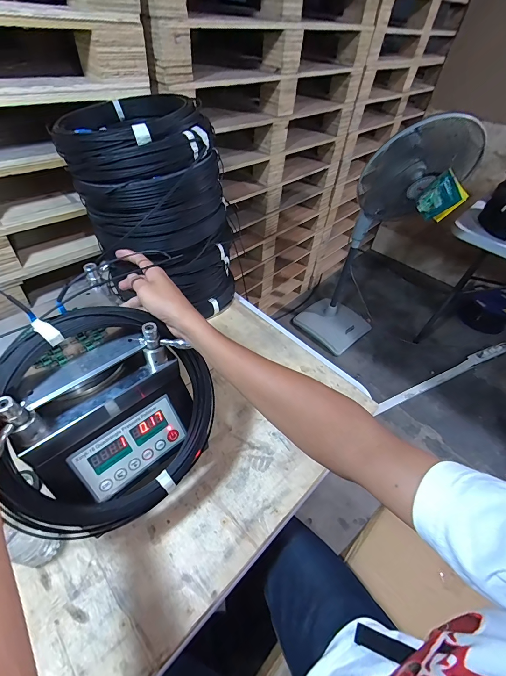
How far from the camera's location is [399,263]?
259.2cm

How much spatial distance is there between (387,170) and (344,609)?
1389mm

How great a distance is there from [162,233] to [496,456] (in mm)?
1820

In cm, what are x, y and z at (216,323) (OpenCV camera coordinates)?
(-9.9, -3.8, 84.4)

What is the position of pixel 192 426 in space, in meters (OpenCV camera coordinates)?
(-0.097, 0.141, 0.501)

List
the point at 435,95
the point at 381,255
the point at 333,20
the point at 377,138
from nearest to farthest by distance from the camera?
the point at 333,20, the point at 377,138, the point at 435,95, the point at 381,255

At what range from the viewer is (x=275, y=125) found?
112.4 cm

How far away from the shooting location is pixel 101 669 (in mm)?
416

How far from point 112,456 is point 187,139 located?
0.574 m

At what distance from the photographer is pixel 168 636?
44.1cm

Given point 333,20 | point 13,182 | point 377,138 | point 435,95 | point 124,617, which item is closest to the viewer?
point 124,617

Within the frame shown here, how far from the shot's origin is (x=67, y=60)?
91.5cm

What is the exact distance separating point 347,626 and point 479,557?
38.2 cm

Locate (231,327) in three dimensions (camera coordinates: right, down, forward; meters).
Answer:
(-0.057, -0.028, 0.836)

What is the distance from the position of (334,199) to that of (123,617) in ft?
6.057

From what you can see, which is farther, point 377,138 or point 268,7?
point 377,138

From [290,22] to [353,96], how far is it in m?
0.518

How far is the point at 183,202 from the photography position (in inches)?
25.20

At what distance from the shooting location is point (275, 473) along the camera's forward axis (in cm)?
59.9

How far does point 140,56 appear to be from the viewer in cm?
73.6

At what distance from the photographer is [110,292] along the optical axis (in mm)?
542

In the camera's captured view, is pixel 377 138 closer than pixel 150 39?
No

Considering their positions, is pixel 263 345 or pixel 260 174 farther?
pixel 260 174
